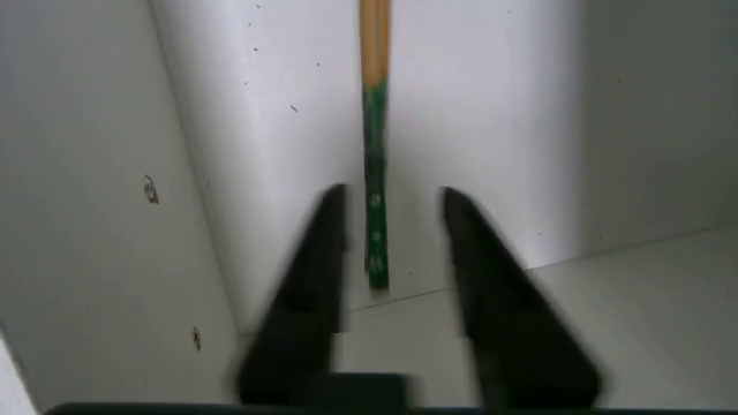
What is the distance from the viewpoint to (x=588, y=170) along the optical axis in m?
0.21

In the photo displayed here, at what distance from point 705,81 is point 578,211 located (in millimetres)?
99

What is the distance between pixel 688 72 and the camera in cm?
20.7

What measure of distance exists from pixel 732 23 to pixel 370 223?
0.22 meters

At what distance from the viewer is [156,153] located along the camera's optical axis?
15.1 cm

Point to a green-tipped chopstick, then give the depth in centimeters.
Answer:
[375, 173], 19.8 centimeters

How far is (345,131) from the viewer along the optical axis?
19.5 centimetres

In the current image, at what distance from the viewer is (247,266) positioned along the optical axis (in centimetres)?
20.6

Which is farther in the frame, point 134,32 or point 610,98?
point 610,98

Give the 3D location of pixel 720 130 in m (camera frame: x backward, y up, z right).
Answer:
(-0.214, 0.044, 0.204)

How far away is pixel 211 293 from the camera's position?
184 mm

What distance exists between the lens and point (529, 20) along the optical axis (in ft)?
0.61

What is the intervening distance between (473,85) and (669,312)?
148mm

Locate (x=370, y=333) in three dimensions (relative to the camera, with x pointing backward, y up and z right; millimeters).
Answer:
(-202, -69, 2)

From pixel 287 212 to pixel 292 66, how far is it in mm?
75

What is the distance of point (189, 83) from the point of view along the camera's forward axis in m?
0.18
